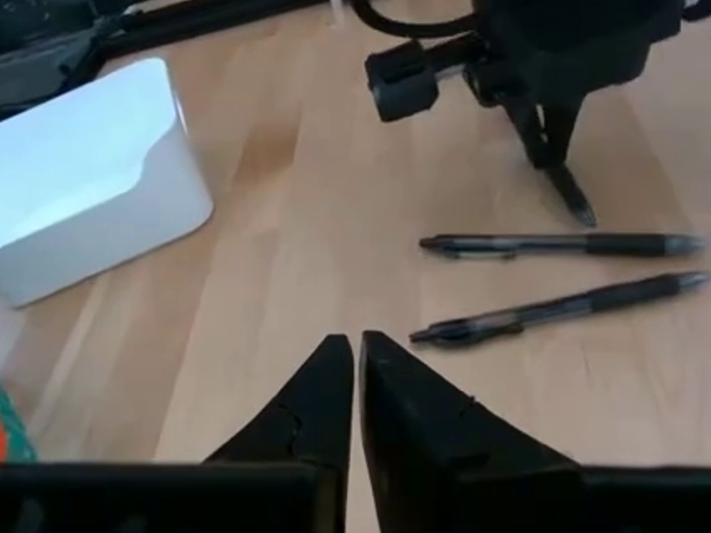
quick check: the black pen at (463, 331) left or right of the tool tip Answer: The black pen at (463, 331)? right.
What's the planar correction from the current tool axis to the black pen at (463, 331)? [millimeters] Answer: Move the gripper 72 millimeters right and 67 millimeters down.
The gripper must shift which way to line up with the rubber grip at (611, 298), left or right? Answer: Hmm, right.
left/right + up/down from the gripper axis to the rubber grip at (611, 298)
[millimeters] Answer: It's 140 millimeters right and 45 millimeters down.
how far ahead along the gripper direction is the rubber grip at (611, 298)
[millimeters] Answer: 142 millimeters in the pointing direction.
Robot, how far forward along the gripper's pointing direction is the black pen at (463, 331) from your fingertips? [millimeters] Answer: 149 millimeters along the approach axis.
